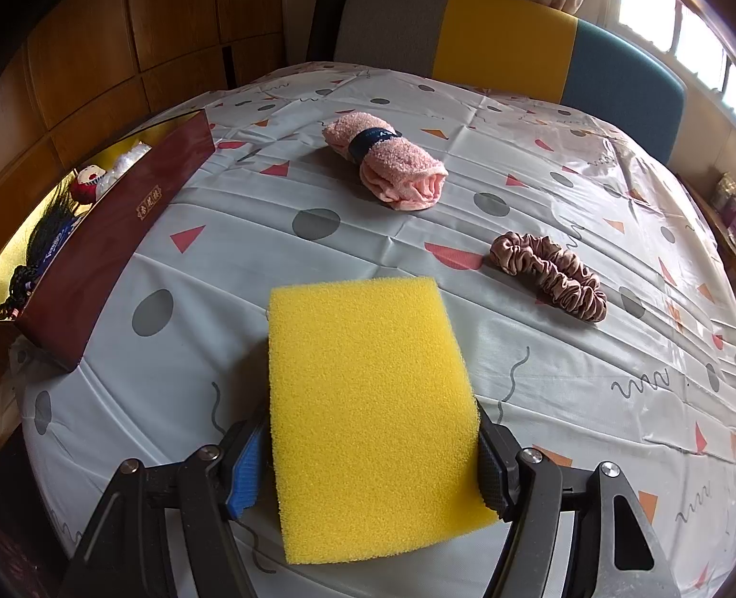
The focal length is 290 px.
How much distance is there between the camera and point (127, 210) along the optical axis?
151 millimetres

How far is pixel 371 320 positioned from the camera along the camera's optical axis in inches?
4.29

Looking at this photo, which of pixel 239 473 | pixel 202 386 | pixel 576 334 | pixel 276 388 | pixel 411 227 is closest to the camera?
pixel 239 473

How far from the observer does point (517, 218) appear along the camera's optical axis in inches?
8.02

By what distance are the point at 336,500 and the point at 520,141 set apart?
0.445m

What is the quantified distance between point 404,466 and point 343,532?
0.090 feet

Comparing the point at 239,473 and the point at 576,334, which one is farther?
the point at 576,334

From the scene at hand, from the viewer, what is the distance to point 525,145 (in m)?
0.321

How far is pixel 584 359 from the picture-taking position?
0.437ft

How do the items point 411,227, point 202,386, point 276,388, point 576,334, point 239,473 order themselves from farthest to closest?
point 411,227
point 576,334
point 202,386
point 276,388
point 239,473

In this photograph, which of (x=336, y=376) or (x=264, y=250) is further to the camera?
(x=264, y=250)

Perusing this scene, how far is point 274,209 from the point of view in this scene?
19.3 cm

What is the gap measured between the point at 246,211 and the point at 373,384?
160 mm

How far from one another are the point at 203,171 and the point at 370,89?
1.118ft

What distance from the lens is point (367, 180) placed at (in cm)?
19.5

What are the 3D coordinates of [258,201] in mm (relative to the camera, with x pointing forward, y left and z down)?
(198, 80, -73)

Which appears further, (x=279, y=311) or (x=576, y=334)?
(x=576, y=334)

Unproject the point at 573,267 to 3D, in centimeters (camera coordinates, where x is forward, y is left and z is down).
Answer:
(15.5, -13.2, -2.2)

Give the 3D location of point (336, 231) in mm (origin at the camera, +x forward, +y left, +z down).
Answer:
(181, 20, -43)

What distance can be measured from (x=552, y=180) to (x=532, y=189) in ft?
0.169

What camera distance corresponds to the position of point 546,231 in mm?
197

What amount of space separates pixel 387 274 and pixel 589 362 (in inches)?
5.14

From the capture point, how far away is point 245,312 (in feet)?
0.463
